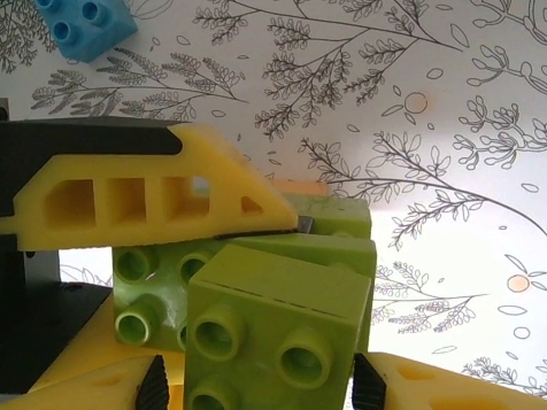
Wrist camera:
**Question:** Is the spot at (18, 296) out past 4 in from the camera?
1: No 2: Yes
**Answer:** 2

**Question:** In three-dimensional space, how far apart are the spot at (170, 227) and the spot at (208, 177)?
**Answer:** 0.5 in.

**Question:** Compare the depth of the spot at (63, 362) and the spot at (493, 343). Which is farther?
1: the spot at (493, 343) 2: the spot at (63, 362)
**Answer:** 1

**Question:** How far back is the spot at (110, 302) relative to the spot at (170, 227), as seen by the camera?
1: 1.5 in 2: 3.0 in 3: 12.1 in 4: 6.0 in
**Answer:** 1

